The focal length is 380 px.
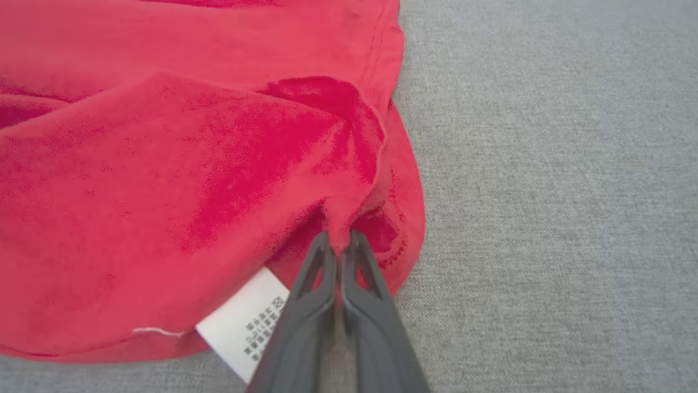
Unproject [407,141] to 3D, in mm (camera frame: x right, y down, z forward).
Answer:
(27, -25, 171)

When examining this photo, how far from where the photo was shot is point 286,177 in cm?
14.3

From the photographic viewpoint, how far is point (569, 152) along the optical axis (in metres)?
0.171

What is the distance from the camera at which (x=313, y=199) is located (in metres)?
0.133

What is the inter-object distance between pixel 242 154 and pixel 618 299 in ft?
0.488

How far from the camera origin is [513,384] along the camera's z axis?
0.373 ft

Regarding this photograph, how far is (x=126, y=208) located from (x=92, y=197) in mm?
15

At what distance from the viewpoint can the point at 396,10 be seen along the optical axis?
0.766ft

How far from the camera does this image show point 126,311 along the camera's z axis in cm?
12.5

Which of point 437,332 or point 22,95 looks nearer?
point 437,332

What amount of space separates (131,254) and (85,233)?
0.79 inches

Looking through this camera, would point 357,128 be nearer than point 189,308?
No

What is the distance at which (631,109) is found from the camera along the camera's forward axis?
0.624 ft

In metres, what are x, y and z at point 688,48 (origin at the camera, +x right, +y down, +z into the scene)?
(0.215, -0.094, 0.234)

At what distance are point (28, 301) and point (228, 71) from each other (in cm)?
12.5

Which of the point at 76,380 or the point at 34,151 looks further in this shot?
the point at 34,151

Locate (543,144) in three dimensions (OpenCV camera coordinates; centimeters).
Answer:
(9.0, -2.4, 17.4)

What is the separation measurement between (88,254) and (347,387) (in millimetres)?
105

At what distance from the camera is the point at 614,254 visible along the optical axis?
13.9 cm

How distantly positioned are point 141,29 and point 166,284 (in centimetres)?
13.4

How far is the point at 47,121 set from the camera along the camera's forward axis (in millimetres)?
147

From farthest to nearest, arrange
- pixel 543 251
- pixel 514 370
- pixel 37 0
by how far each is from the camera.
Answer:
pixel 37 0 → pixel 543 251 → pixel 514 370

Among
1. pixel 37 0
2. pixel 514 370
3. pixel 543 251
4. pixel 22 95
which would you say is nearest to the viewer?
pixel 514 370
